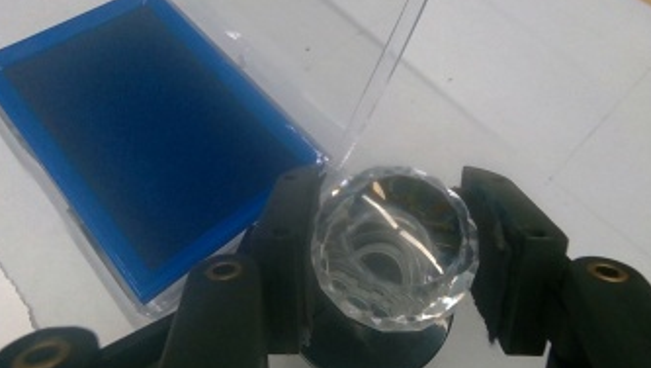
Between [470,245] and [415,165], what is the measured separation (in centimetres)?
10.9

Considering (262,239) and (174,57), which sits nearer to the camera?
(262,239)

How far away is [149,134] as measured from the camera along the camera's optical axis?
0.175 metres

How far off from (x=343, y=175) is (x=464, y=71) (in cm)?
9.0

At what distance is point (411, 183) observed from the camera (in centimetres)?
8.7

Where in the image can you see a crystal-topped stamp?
[391,249]

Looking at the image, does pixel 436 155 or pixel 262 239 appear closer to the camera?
pixel 262 239

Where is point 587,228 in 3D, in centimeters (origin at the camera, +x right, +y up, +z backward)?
(11.4, -1.9, -17.6)

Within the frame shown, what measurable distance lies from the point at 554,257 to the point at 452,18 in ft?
0.647

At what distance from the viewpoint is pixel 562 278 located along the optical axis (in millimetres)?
71

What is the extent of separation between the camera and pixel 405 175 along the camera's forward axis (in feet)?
0.287

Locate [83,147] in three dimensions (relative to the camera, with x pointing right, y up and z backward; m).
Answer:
(-0.094, 0.014, -0.171)

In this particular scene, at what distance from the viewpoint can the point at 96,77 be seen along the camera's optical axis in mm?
188

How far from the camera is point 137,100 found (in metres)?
0.183

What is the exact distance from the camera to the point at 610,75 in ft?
0.721

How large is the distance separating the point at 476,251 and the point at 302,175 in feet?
0.146

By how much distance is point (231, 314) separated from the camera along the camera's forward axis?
63mm

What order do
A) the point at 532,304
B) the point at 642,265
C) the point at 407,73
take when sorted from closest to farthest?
the point at 532,304 < the point at 642,265 < the point at 407,73
